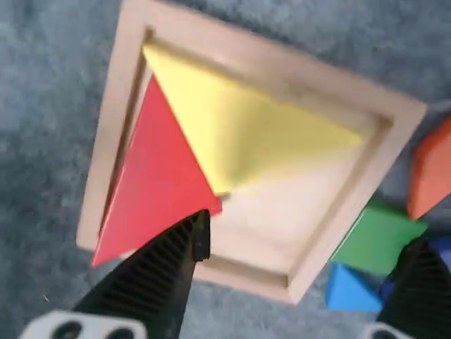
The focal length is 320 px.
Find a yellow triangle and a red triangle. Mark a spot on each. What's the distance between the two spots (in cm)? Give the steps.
Yellow triangle: at (242, 133), depth: about 13.1 cm
Red triangle: at (162, 187), depth: about 14.5 cm
Gap in the image plane: about 4.3 cm
Depth gap = 14.5 - 13.1 = 1.4 cm
Distance = sqrt(gap in the image plane^2 + depth gap^2) = sqrt(4.3^2 + 1.4^2) = 4.5 cm
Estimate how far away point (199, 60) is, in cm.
12.0
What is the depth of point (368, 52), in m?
0.125
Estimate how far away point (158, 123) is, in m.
0.131
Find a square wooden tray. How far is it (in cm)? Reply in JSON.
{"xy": [277, 231], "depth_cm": 16.1}
